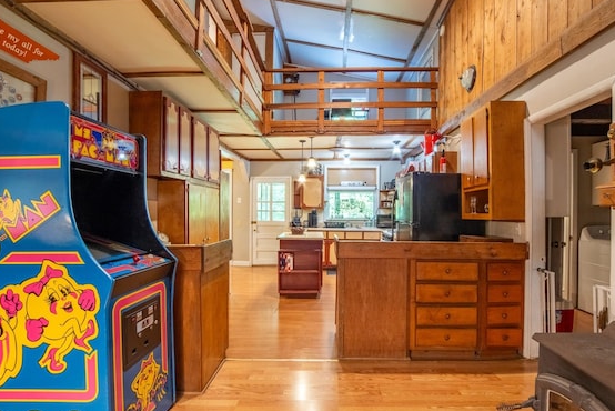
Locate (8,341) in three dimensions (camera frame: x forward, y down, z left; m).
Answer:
(1.55, 0.61, 1.34)

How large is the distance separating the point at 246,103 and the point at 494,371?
358 cm

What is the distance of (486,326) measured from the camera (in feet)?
8.73

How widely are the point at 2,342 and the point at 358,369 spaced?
217cm

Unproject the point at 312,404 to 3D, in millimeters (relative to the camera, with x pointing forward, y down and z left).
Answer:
(2121, 1299, -37)

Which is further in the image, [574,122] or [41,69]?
[574,122]

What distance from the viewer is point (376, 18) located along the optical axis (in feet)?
15.6

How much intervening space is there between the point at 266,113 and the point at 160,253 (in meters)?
3.36

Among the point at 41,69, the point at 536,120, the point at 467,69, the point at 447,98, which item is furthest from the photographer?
the point at 447,98

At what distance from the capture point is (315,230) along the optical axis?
689 cm

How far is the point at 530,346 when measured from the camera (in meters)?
2.67

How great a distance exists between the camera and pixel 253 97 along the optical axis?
14.3 feet

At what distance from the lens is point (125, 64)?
262cm

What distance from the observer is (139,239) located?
210 centimetres

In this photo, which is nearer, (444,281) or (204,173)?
(444,281)

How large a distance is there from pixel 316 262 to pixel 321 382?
2513 mm

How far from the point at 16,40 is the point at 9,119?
62cm

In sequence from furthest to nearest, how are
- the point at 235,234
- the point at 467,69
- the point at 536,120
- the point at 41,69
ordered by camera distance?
1. the point at 235,234
2. the point at 467,69
3. the point at 536,120
4. the point at 41,69

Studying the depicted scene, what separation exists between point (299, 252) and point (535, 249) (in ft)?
10.0

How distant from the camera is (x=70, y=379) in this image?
1544 mm

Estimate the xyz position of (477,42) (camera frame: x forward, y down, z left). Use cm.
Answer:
(330, -166, -175)

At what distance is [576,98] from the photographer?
6.56 feet
